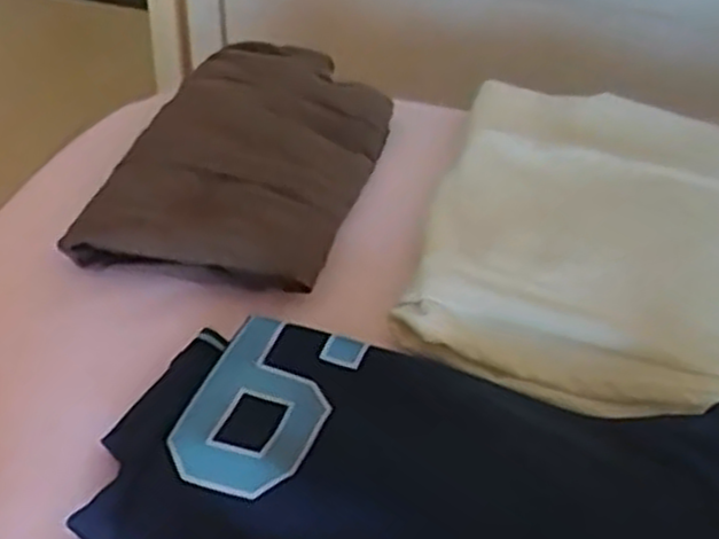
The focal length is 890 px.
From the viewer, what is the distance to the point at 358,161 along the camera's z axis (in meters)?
0.587

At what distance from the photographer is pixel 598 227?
1.756 ft

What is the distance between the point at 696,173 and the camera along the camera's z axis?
60.7 cm

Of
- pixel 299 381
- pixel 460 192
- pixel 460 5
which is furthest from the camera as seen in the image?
pixel 460 5

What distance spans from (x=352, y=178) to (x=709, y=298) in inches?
8.80

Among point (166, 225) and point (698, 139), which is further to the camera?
point (698, 139)

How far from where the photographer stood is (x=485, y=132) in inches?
24.63

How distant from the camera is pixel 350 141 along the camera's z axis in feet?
1.964

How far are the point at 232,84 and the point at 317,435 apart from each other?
12.27 inches

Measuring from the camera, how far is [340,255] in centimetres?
52.7

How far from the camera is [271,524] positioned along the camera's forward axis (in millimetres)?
352

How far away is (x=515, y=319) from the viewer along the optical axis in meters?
0.460

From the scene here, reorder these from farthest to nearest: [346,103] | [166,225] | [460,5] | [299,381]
[460,5], [346,103], [166,225], [299,381]

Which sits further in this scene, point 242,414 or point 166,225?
point 166,225

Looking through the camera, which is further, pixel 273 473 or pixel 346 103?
pixel 346 103

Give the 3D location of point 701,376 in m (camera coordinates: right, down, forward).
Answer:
(0.169, 0.053, 0.442)

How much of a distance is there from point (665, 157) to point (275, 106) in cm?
26.9

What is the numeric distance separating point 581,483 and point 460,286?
0.434 ft

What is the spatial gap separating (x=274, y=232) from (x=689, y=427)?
9.39 inches

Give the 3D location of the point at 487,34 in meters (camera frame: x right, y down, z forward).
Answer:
(0.169, -0.309, 1.172)

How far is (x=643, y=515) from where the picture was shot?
0.358 m

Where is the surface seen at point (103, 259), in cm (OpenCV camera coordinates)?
(-14.6, -0.6, 50.6)

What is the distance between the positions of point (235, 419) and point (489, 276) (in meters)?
0.166
